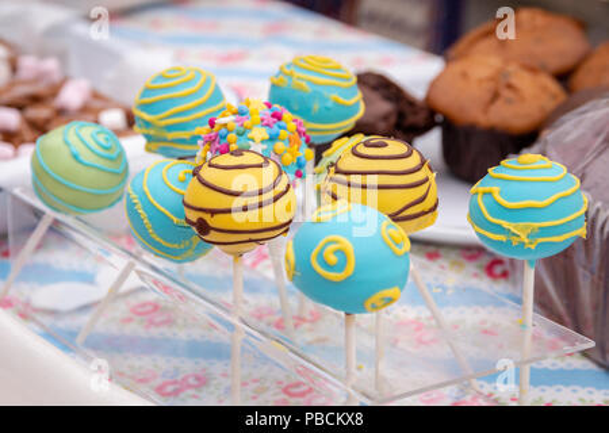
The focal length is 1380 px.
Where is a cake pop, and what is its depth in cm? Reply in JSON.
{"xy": [394, 198], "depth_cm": 49.5}
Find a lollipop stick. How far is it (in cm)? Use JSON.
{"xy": [236, 330], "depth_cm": 51.8}
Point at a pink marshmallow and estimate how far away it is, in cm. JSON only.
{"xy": [73, 95], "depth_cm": 75.5}
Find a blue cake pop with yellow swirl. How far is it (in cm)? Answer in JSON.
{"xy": [349, 259], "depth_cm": 45.3}
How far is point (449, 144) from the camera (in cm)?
71.2
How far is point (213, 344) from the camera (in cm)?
57.0
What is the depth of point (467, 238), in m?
0.640
